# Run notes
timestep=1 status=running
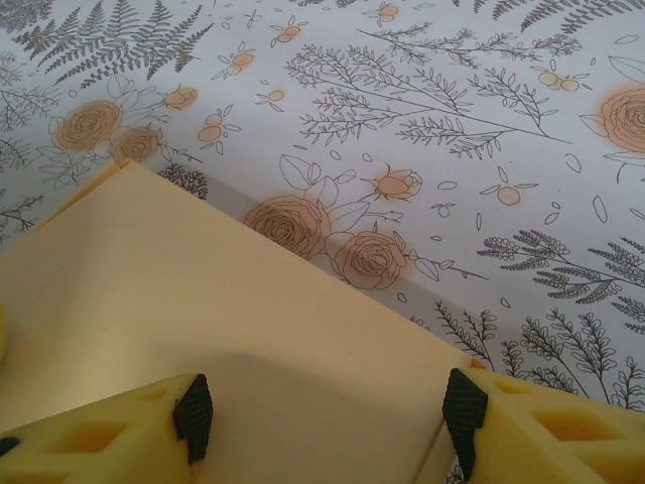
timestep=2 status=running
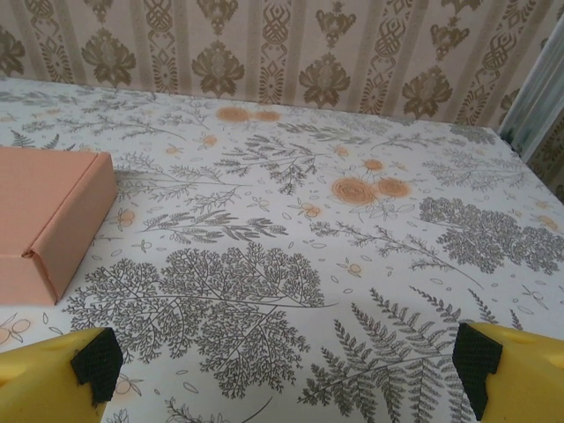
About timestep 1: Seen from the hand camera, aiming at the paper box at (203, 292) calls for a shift up.
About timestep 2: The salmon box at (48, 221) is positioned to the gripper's left.
